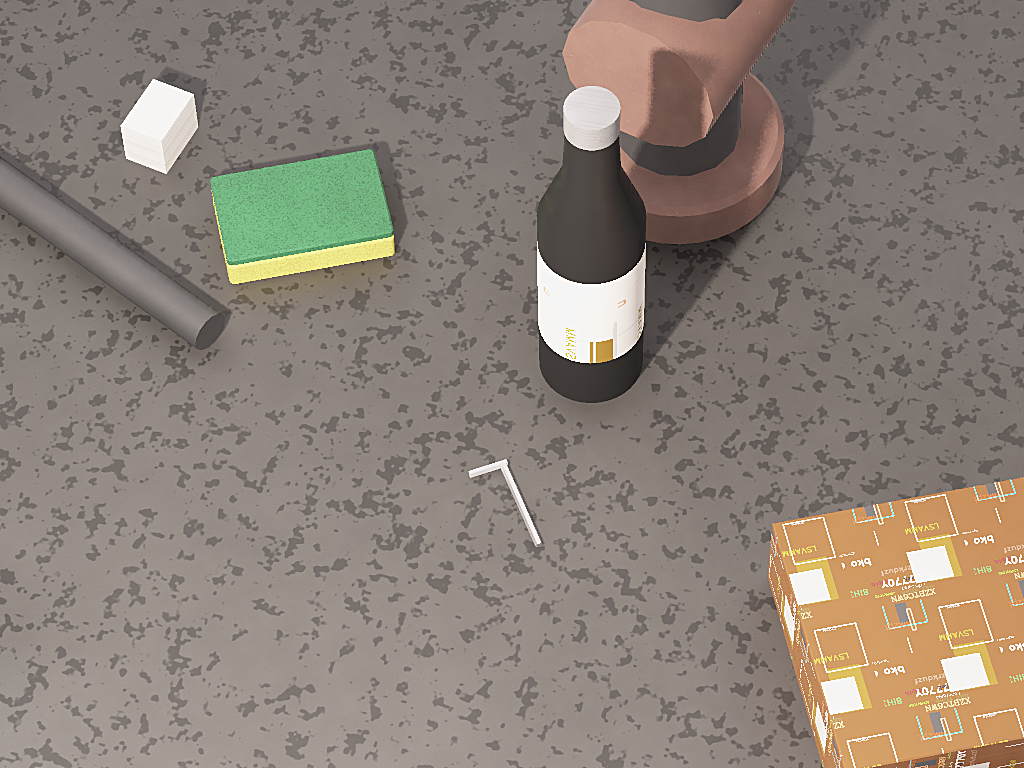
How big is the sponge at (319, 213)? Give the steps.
True size: about 10.0 cm
Edges: (219, 231), (386, 201)
Size in the image = sqrt((386 - 219)^2 + (231 - 201)^2) = 170 px
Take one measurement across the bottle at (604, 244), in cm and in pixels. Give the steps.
True size: about 5.9 cm
Edges: (537, 244), (645, 244)
Size in the image = 645 - 537 = 108 px
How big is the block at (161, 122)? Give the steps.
True size: about 5.1 cm
Edges: (136, 161), (183, 90)
Size in the image = sqrt((183 - 136)^2 + (161 - 90)^2) = 85 px
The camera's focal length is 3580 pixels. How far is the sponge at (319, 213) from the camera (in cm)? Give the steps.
Distance from the camera = focal length * true size / size in the image = 3580 * 10.0 / 170 = 210.6 cm
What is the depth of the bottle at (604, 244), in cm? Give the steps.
Distance from the camera = focal length * true size / size in the image = 3580 * 5.9 / 108 = 195.6 cm
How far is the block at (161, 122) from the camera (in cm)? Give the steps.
Distance from the camera = focal length * true size / size in the image = 3580 * 5.1 / 85 = 214.8 cm
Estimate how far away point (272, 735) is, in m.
1.937
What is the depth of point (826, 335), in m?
2.083
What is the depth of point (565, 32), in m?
2.217
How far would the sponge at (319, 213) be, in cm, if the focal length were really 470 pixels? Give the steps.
Distance from the camera = focal length * true size / size in the image = 470 * 10.0 / 170 = 27.6 cm
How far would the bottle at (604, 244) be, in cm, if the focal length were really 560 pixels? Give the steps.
Distance from the camera = focal length * true size / size in the image = 560 * 5.9 / 108 = 30.6 cm
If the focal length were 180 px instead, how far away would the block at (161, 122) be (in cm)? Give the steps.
Distance from the camera = focal length * true size / size in the image = 180 * 5.1 / 85 = 10.8 cm
